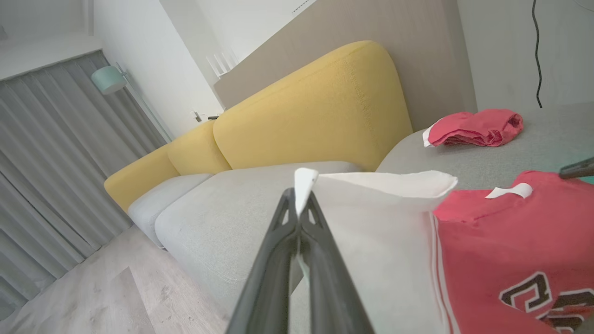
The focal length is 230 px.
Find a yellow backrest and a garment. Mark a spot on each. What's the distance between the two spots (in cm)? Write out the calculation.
Yellow backrest: at (328, 115), depth ≈ 78.8 cm
Garment: at (489, 128), depth ≈ 43.2 cm
Gap in the image plane ≈ 29.3 cm
Depth gap = 78.8 - 43.2 = 35.6 cm
Straight-line distance = √(gap in the image plane² + depth gap²) = √(29.3² + 35.6²) = 46.1 cm
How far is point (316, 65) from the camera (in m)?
0.79
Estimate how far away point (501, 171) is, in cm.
35.9
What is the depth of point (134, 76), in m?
2.46
